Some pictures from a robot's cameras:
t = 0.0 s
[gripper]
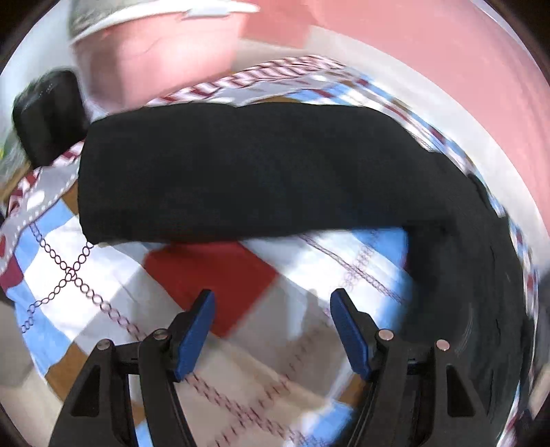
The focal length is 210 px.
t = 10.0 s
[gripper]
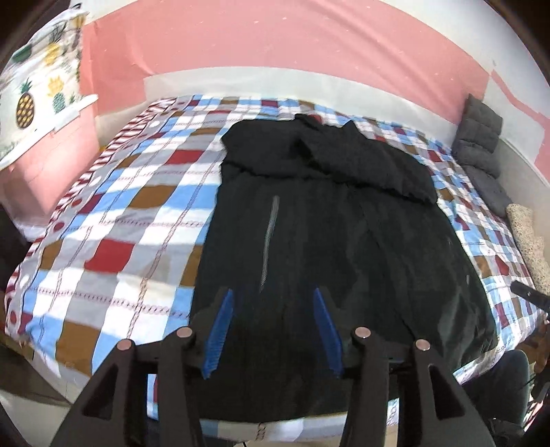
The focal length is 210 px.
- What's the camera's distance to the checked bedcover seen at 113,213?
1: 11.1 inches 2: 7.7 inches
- 1
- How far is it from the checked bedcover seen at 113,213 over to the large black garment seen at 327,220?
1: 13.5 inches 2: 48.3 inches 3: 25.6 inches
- 1
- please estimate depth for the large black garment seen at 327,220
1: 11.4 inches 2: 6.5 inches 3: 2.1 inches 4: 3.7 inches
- 1
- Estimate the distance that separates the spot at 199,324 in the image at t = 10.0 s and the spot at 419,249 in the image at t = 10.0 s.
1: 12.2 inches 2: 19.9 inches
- 1
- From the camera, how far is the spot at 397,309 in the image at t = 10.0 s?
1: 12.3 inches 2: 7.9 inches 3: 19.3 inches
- 2
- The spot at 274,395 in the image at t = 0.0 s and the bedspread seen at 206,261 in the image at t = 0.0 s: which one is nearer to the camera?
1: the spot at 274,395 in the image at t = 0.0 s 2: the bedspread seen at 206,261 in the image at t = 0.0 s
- 1
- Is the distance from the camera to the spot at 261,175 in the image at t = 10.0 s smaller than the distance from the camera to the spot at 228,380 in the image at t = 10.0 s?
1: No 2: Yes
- 1
